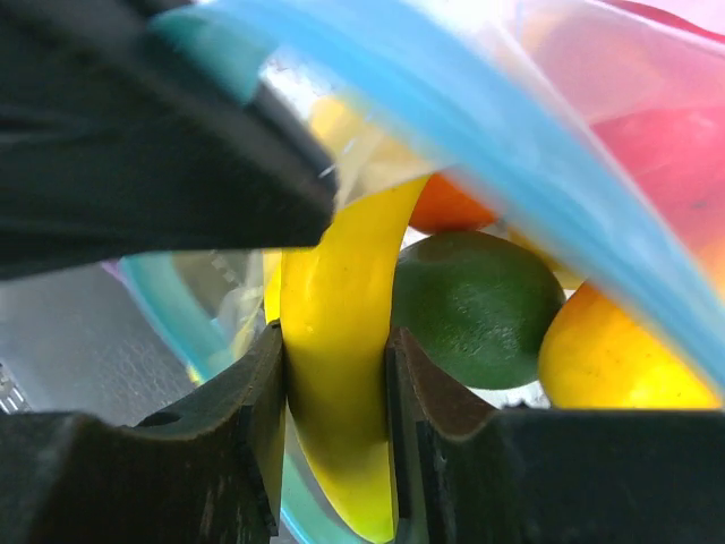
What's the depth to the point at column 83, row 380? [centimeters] 53.0 cm.
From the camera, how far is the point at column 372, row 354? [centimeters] Estimated at 12.1 cm.
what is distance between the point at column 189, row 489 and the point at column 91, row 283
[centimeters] Around 49.1 cm.
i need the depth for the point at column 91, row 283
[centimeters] About 46.6 cm from the camera.
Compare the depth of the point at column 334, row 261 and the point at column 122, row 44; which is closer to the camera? Pretty sure it's the point at column 122, row 44.
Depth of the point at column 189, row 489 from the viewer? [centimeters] Close to 5.6 cm.
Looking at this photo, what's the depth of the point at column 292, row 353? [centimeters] Around 12.0 cm.
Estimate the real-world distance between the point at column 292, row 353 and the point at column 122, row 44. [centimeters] Around 8.9 cm, point to point.
